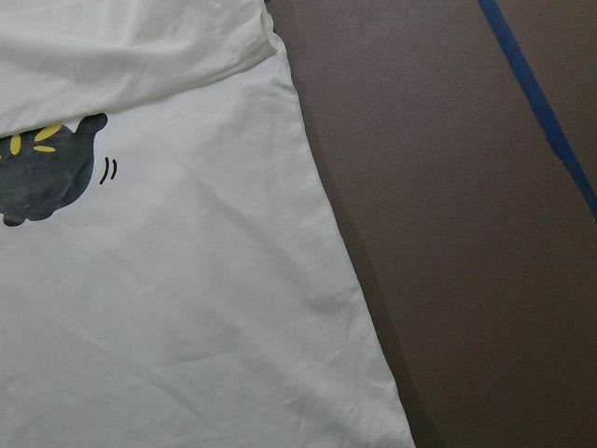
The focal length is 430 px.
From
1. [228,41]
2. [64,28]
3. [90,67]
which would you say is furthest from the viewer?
[64,28]

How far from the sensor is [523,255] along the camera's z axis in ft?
0.81

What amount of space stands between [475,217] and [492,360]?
0.269 ft

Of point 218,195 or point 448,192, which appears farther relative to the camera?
point 218,195

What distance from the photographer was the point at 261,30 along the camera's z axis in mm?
320

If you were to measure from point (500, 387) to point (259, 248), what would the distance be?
0.534 feet

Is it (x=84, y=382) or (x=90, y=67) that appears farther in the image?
(x=90, y=67)

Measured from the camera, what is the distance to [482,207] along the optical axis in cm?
25.7

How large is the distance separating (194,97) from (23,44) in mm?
193

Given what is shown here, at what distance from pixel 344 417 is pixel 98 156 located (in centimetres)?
26.1

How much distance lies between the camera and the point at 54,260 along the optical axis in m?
0.33

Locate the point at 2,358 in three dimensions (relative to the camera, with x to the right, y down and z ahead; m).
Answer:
(-0.223, 0.102, 0.322)

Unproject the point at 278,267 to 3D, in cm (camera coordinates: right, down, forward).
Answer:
(-1.4, 2.9, 28.0)

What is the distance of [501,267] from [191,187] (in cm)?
20.9

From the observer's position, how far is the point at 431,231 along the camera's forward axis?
262 millimetres

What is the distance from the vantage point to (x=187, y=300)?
0.961ft

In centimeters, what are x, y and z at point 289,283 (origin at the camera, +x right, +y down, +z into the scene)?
(-0.6, 3.9, 27.6)

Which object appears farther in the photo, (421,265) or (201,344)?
(201,344)

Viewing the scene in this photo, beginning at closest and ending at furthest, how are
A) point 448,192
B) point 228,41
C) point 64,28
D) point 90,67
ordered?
point 448,192 → point 228,41 → point 90,67 → point 64,28

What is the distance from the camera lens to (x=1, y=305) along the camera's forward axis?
1.091ft

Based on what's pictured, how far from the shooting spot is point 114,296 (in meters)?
0.31

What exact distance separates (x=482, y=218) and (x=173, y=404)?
0.743 ft

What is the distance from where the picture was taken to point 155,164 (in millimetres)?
321
